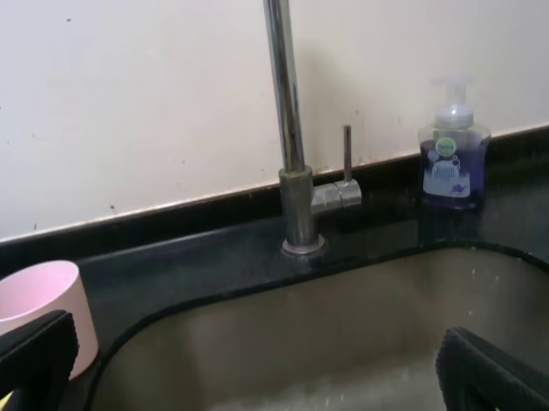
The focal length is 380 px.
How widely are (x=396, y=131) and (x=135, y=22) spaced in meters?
0.378

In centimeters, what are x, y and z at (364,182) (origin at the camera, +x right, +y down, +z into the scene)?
(13.2, -3.4, 56.0)

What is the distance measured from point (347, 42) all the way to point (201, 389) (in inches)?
18.23

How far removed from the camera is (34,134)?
43.2cm

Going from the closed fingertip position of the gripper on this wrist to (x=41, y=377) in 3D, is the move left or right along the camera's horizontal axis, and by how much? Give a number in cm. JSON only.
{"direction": "left", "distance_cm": 4.8}

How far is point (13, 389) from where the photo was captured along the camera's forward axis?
7.0 cm

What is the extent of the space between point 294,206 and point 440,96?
0.991ft

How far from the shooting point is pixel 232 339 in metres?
0.409

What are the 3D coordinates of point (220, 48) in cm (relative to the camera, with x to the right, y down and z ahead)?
(-6.5, -18.9, 44.9)

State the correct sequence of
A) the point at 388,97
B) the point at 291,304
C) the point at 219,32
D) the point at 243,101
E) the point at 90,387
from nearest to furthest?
1. the point at 90,387
2. the point at 291,304
3. the point at 219,32
4. the point at 243,101
5. the point at 388,97

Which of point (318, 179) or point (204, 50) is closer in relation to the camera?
point (204, 50)

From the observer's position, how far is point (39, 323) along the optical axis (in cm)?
8.5

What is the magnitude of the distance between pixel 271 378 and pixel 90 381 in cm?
21.0

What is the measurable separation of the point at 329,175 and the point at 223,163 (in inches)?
6.03

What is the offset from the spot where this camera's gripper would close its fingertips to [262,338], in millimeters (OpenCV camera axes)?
(-9, 114, 321)

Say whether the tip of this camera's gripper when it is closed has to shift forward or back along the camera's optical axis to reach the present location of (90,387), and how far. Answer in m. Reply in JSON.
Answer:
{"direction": "forward", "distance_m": 0.202}

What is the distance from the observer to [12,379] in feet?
0.229

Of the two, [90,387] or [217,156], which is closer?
[90,387]

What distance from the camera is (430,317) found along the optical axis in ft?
1.527

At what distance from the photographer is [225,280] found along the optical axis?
0.411m

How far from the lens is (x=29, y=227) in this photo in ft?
1.549

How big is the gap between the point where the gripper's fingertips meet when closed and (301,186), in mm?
327

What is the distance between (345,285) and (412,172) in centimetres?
24.0

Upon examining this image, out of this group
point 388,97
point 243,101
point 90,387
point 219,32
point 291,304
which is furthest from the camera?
point 388,97

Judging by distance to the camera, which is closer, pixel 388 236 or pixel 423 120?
pixel 388 236

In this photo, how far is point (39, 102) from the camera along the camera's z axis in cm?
42.1

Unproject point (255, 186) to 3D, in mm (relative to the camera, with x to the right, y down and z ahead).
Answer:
(-27, -26, 524)
